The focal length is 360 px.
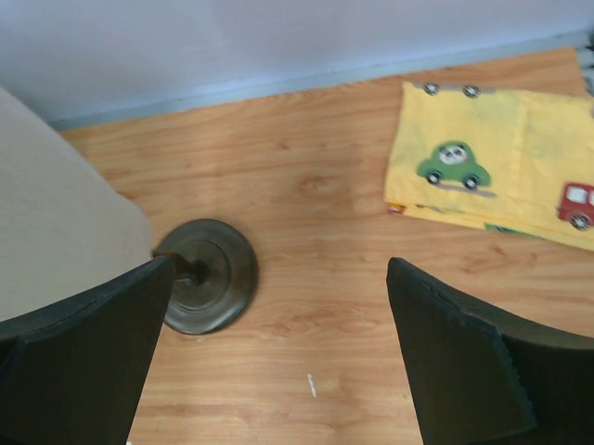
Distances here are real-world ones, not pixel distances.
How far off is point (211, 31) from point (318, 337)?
0.415 metres

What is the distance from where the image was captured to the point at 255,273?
0.474m

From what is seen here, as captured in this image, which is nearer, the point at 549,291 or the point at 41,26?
the point at 549,291

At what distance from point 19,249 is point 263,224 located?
36.7cm

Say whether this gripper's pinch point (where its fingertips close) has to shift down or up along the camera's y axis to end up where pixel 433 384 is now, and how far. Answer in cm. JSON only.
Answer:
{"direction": "down", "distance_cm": 2.7}

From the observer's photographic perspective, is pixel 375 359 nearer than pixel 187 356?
Yes

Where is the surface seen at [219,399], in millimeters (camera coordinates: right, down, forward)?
(-95, 227, 454)

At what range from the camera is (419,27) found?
474mm

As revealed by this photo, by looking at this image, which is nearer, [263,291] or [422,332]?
[422,332]

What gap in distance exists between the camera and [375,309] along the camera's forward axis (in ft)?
1.456

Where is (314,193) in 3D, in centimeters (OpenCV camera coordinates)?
(2.7, -3.7, 49.7)

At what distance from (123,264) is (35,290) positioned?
5.7 centimetres

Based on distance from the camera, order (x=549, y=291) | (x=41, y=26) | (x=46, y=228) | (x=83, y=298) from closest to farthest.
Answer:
(x=83, y=298), (x=46, y=228), (x=549, y=291), (x=41, y=26)

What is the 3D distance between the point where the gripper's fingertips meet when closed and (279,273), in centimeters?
33.4

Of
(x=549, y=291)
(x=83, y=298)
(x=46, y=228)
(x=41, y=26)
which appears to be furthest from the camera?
(x=41, y=26)

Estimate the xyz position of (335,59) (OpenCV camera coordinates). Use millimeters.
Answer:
(60, -236, 528)

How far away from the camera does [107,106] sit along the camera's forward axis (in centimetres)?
60.6

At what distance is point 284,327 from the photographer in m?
0.460

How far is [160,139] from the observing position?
1.875 feet

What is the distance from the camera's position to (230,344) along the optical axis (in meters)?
0.469

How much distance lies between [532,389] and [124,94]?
64.9cm

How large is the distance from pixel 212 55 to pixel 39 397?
1.686 feet

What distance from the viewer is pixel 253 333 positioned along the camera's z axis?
0.466m

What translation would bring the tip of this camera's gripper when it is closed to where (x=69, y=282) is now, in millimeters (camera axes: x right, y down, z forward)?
(-96, 9, 13)

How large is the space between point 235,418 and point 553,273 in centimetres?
41.8

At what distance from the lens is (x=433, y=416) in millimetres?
103

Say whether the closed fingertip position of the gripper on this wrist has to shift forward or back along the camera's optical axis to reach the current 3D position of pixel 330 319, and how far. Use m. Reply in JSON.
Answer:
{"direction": "forward", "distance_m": 0.302}
